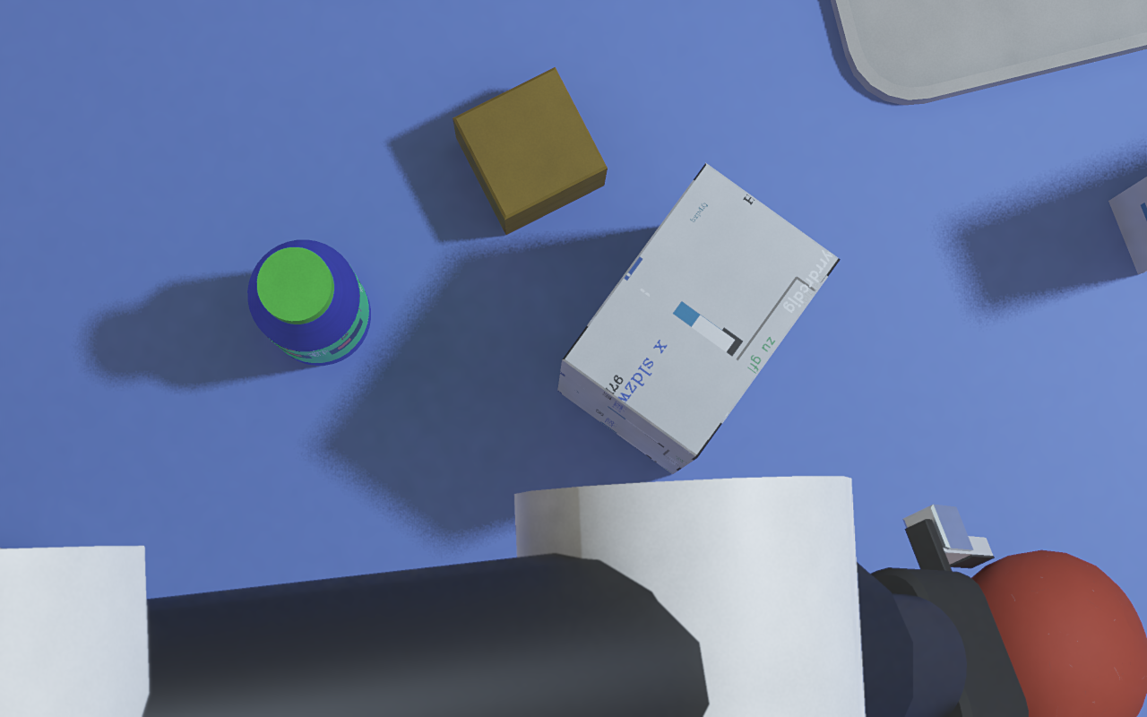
Q1. Determine whether the block @ [530, 151] is positioned at a distance of less than 48 cm from the camera.
A1. No

Q2. Judging by depth only, is the box @ [694, 320] nearer to the viewer than the spot at [13, 205]?
A2. Yes

Q3. What's the camera's distance to the bottle @ [309, 302] (centimetres)? Roughly is fine.
A3. 95

Q4. Okay, the spot at [1105, 56] versus the spot at [659, 684]: which one's closer to the camera?
A4. spot at [659, 684]

